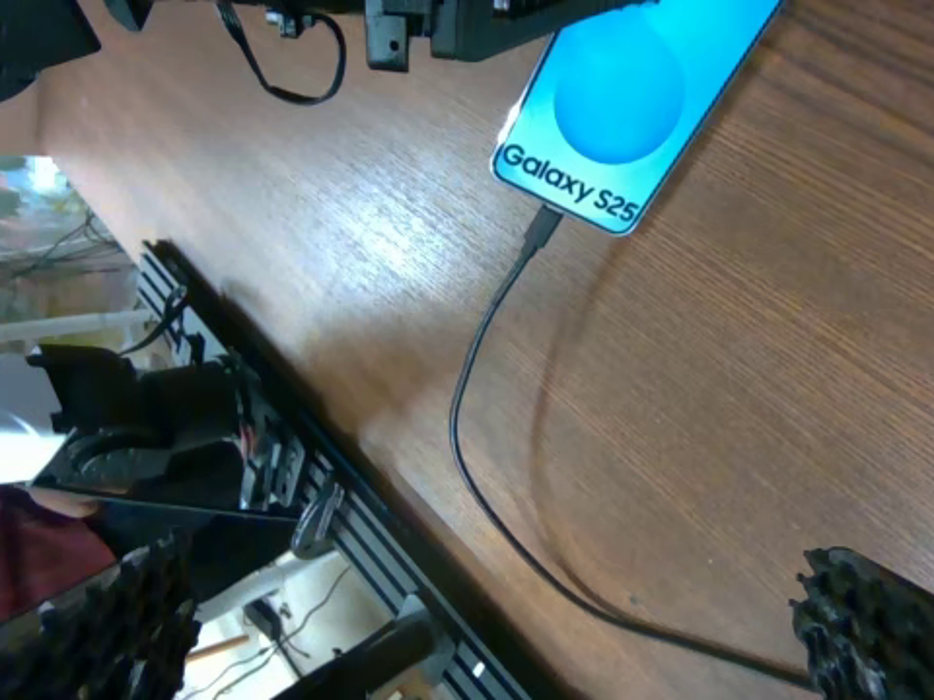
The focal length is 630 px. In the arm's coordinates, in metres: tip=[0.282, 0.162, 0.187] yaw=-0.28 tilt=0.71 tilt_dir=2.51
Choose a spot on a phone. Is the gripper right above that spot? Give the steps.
Phone: pixel (637, 67)
Spot straight below the gripper: (820, 361)
Error right in the image ≈ -0.081 m
Error up in the image ≈ 0.117 m
Image right, in the arm's axes = (cos(yaw), sin(yaw)) = (cos(-0.28), sin(-0.28)) = (0.961, -0.276)
Image up, in the arm's axes = (-sin(yaw), cos(yaw)) = (0.276, 0.961)
Move = error right × image right + error up × image up = -0.081 × (0.961, -0.276) + 0.117 × (0.276, 0.961) = (-0.046, 0.135) m
New position = tip + move = (0.282, 0.162) + (-0.046, 0.135) = (0.236, 0.297) m
Length of the move = √((-0.046)² + 0.135²) = 0.143 m
Lined up (within 0.02 m)? 0.143 ≥ 0.02, so no
